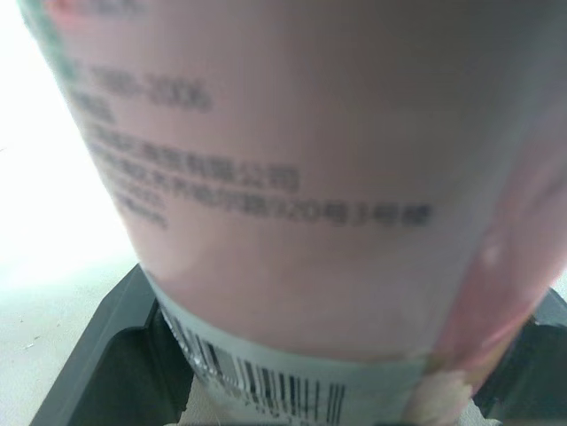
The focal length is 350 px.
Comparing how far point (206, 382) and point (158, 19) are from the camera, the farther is point (206, 382).
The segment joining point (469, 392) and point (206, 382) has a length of 48 mm.
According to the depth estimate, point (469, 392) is 63 mm from the camera.
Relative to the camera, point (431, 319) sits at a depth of 52 mm.
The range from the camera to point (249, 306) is 55 mm.
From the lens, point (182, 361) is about 69 mm away.
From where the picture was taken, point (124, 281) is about 70 mm away.
